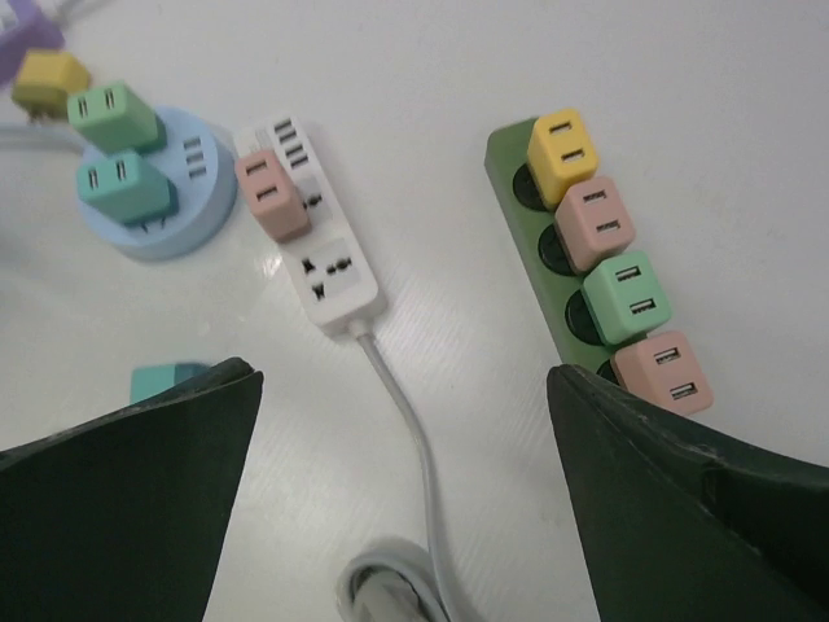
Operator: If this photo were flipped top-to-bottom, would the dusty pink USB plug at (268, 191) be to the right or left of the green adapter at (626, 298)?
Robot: left
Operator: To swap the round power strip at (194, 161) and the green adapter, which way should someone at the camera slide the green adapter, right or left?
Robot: left
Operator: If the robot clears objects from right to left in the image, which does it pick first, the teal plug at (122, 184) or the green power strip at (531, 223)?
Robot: the green power strip
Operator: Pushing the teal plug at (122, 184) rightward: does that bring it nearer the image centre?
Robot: yes
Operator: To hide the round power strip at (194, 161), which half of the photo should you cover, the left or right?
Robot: left
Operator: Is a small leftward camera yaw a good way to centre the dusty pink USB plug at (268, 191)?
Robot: yes
